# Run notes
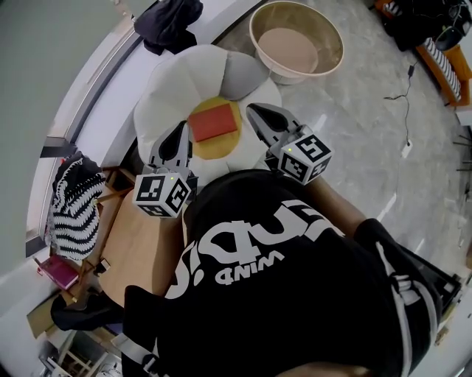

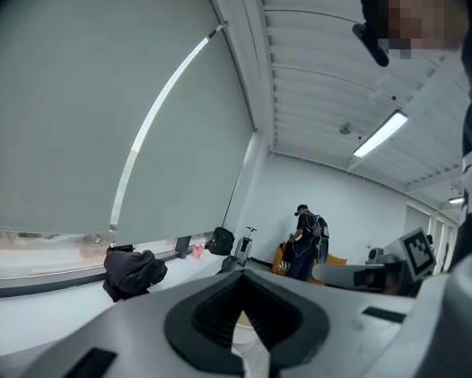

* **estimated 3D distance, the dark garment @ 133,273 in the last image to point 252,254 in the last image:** 2.71 m.
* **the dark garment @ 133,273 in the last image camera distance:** 0.56 m.
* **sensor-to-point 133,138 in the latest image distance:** 0.59 m.
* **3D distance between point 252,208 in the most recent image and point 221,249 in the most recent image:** 1.54 m.
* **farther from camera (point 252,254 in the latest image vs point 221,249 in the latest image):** Point 252,254 in the latest image.
